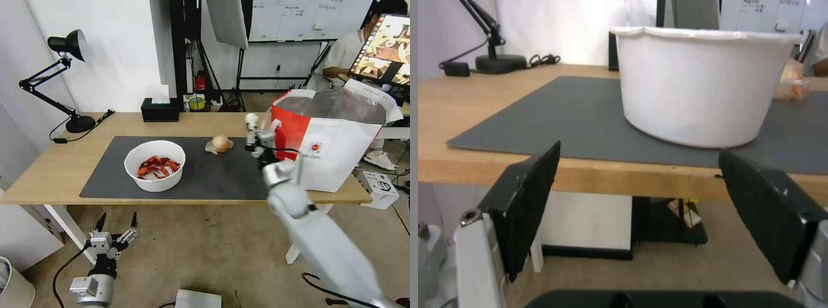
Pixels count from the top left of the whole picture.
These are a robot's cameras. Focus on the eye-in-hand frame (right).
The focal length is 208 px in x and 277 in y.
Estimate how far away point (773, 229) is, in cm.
8.2
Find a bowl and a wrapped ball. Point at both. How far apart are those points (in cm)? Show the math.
Bowl: at (699, 86), depth: about 20.6 cm
Wrapped ball: at (792, 81), depth: about 41.8 cm
Difference across the image: about 27.6 cm
Depth difference = 41.8 - 20.6 = 21.2 cm
Straight-line distance = sqrt(difference across the image^2 + depth difference^2) = sqrt(27.6^2 + 21.2^2) = 34.8 cm
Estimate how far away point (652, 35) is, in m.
0.20
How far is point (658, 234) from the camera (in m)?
1.20
